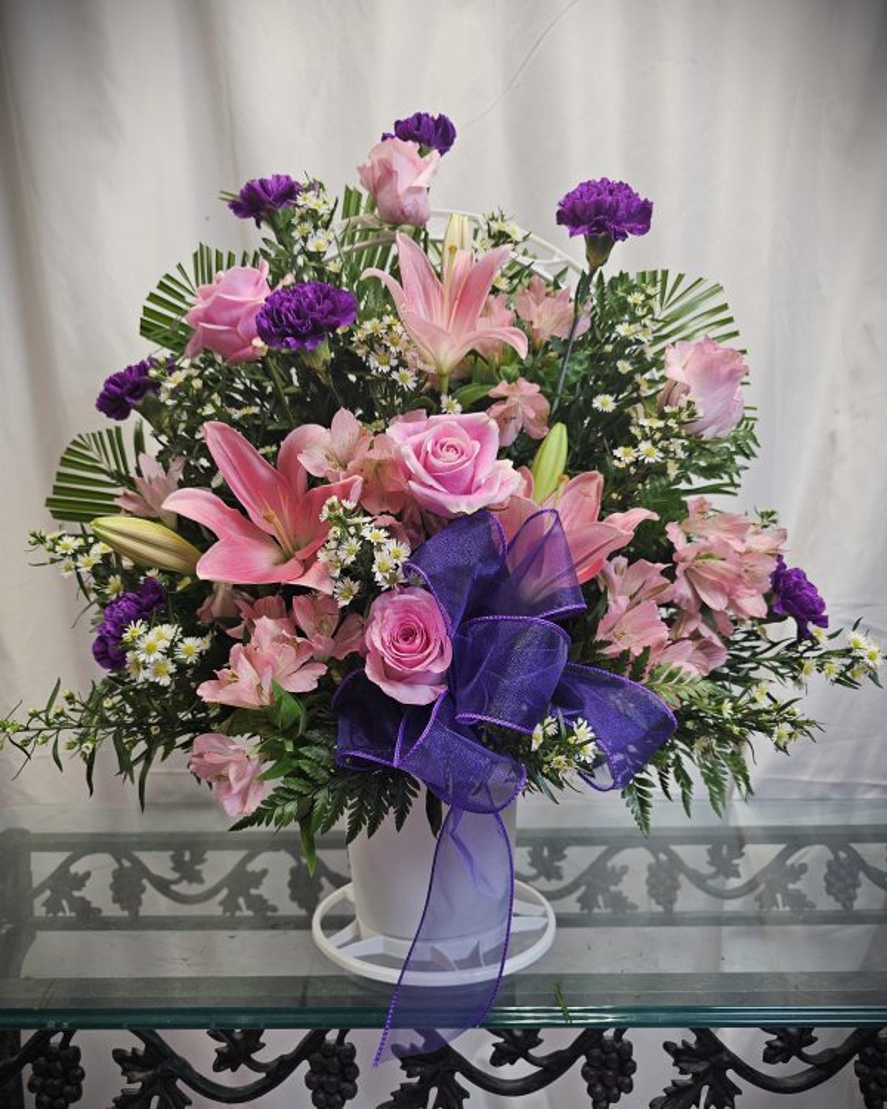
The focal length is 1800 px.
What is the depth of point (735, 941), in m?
1.555
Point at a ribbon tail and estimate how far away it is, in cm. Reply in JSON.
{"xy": [454, 938], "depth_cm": 143.0}
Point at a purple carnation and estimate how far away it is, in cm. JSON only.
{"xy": [303, 315], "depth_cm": 133.3}
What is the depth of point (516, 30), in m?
2.026
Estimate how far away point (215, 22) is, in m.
2.005
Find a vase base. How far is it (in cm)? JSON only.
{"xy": [393, 953], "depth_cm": 148.5}
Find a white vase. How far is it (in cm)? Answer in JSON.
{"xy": [405, 877], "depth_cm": 146.9}
